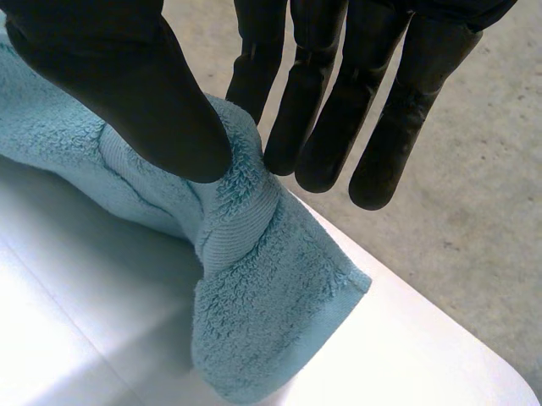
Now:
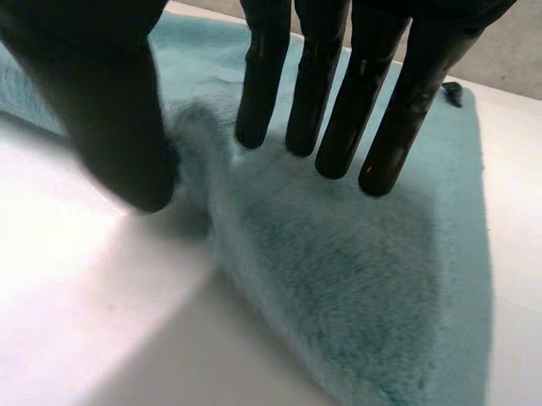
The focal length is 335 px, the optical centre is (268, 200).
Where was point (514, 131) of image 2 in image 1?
[402, 336]
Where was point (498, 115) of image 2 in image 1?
[395, 314]
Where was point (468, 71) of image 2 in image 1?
[387, 258]
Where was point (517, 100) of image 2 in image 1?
[415, 298]
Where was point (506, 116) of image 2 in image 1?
[401, 316]
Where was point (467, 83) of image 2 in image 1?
[383, 268]
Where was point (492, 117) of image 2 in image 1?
[390, 315]
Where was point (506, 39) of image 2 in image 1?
[418, 247]
